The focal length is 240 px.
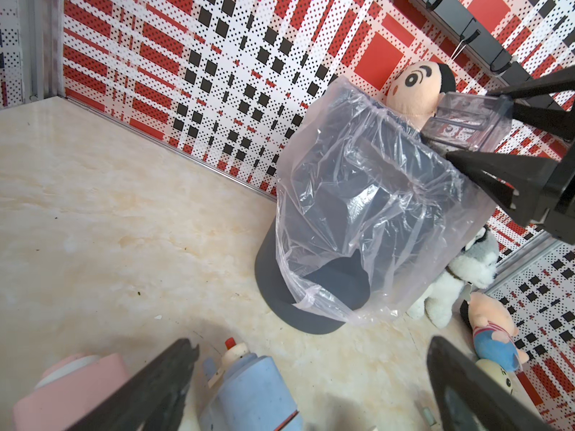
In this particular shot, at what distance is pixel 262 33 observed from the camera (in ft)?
1.462

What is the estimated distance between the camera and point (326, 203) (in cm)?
23.4

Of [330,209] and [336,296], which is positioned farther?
[336,296]

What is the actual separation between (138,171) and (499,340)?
2.574ft

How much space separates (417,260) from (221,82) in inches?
18.71

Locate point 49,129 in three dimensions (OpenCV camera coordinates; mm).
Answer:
(-371, -127, 416)

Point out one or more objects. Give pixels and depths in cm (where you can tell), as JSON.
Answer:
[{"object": "clear tray", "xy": [457, 124]}, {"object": "pink sharpener", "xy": [72, 388], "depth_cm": 16.7}, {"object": "grey-blue pencil sharpener", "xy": [251, 392], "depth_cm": 20.2}]

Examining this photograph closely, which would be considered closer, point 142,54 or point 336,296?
point 336,296

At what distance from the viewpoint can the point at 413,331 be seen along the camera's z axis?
0.487 meters

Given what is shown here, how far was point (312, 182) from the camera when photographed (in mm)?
241

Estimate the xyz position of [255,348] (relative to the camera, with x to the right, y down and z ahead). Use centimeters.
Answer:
(-3.9, 16.0, 31.9)

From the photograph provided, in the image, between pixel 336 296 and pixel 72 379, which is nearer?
pixel 72 379

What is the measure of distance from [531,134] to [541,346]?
51.9 cm

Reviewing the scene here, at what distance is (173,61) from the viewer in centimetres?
48.1

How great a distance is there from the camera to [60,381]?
16.8cm

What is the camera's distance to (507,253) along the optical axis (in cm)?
70.2

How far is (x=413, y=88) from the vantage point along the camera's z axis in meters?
0.384

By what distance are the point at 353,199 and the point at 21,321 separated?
31.9 cm
